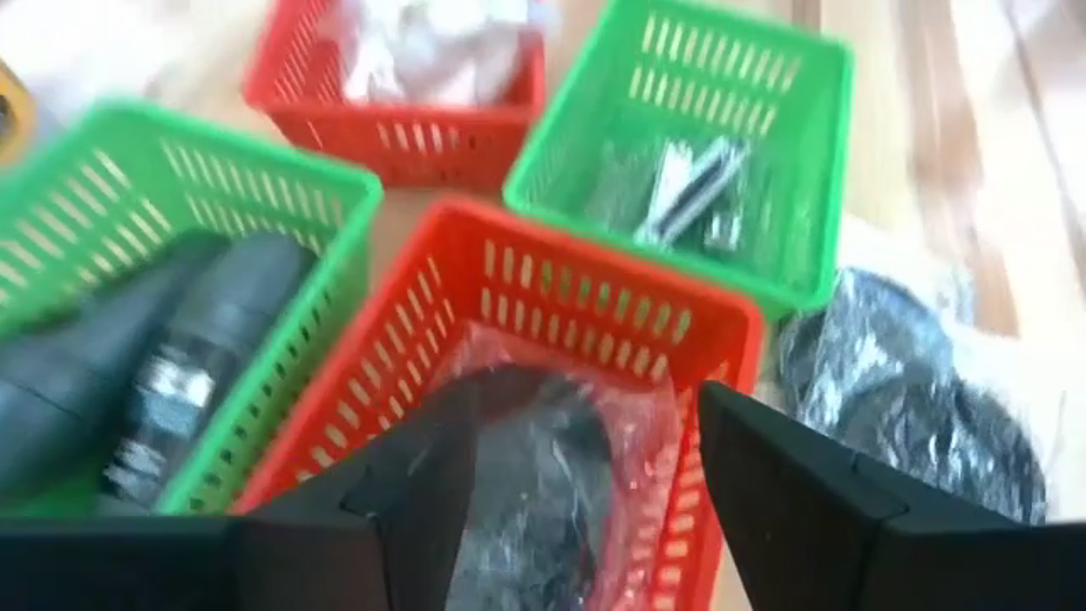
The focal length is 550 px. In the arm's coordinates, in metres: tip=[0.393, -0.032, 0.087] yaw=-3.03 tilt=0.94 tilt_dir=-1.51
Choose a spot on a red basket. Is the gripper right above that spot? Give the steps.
Red basket: at (492, 270)
Going straight down, the gripper lands at: (567, 498)
Gap right in the image ≈ -0.026 m
Gap up in the image ≈ 0.076 m
Image right, in the arm's axes = (cos(yaw), sin(yaw)) = (cos(-3.03), sin(-3.03)) = (-0.994, -0.111)
Image up, in the arm's axes = (-sin(yaw), cos(yaw)) = (0.111, -0.994)
Move = gap right × image right + gap up × image up = -0.026 × (-0.994, -0.111) + 0.076 × (0.111, -0.994) = (0.034, -0.073) m
New position = tip + move = (0.393, -0.032) + (0.034, -0.073) = (0.427, -0.105) m
Distance to move = √(0.034² + (-0.073)²) = 0.081 m
Lined up (within 0.02 m)? 0.081 ≥ 0.02, so no
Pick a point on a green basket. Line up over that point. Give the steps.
Green basket: at (691, 73)
Going straight down, the gripper lands at: (567, 498)
Gap right in the image ≈ 0.067 m
Gap up in the image ≈ 0.208 m
Image right, in the arm's axes = (cos(yaw), sin(yaw)) = (cos(-3.03), sin(-3.03)) = (-0.994, -0.111)
Image up, in the arm's axes = (-sin(yaw), cos(yaw)) = (0.111, -0.994)
Move = gap right × image right + gap up × image up = 0.067 × (-0.994, -0.111) + 0.208 × (0.111, -0.994) = (-0.044, -0.214) m
New position = tip + move = (0.393, -0.032) + (-0.044, -0.214) = (0.349, -0.246) m
Distance to move = √((-0.044)² + (-0.214)²) = 0.218 m
Lined up to begin with (within 0.02 m)? 0.218 ≥ 0.02, so no
